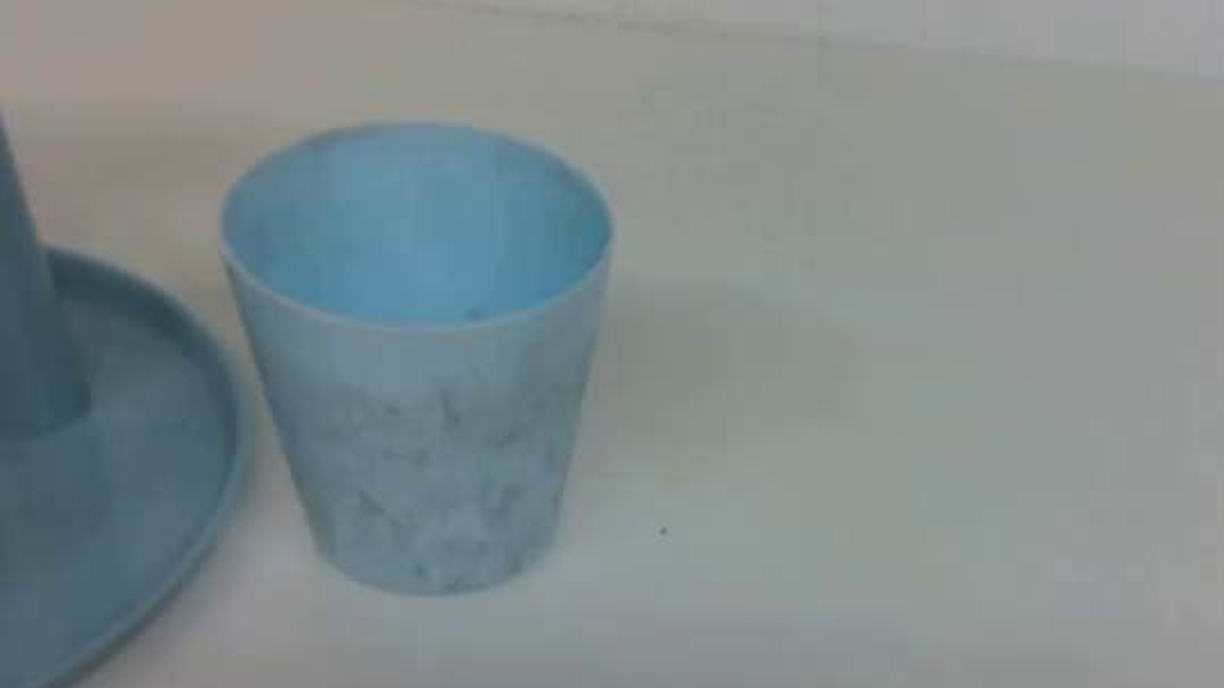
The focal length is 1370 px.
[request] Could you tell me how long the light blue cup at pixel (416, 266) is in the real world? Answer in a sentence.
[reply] The estimate for the length of the light blue cup at pixel (416, 266) is 10.3 cm.
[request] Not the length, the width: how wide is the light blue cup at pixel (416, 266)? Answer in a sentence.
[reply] The light blue cup at pixel (416, 266) has a width of 6.5 cm.
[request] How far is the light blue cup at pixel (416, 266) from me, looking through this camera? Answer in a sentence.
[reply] The picture puts the light blue cup at pixel (416, 266) at a depth of 31.7 cm.
